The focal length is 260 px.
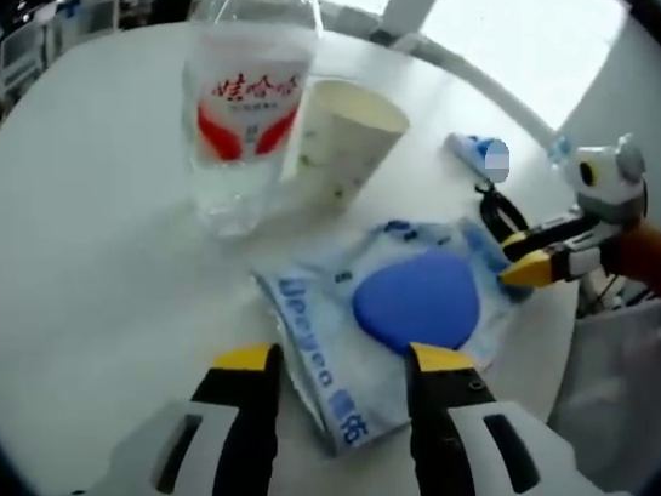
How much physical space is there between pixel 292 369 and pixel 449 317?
0.109 metres

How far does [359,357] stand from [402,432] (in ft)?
0.181

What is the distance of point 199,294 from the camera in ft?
0.420

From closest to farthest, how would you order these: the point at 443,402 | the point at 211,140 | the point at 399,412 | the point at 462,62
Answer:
the point at 443,402
the point at 211,140
the point at 399,412
the point at 462,62

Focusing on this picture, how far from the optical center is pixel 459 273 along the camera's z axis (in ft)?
0.610

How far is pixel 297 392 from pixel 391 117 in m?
0.185

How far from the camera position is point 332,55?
1.673 ft

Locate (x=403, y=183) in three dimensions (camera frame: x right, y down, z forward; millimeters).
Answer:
(74, -66, 251)

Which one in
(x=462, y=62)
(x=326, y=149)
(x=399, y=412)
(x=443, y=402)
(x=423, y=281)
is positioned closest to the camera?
(x=443, y=402)

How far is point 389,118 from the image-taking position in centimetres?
16.5

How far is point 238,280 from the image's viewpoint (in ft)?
0.461

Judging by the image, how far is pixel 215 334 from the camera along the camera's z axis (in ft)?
0.392

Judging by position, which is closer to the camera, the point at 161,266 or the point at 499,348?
the point at 161,266

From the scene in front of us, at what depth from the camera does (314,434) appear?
10.5cm

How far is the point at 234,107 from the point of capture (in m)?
0.082

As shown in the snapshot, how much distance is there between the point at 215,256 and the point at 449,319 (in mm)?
156

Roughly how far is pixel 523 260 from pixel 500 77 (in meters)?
2.515

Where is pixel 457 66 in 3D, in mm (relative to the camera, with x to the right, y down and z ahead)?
(1244, -1789, 1837)

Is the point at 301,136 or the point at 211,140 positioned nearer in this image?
the point at 211,140

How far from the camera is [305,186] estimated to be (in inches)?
7.15

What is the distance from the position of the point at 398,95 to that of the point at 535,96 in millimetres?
2127

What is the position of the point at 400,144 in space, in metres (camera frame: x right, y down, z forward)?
(0.090, -0.133, 0.304)

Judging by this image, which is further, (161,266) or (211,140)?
(161,266)
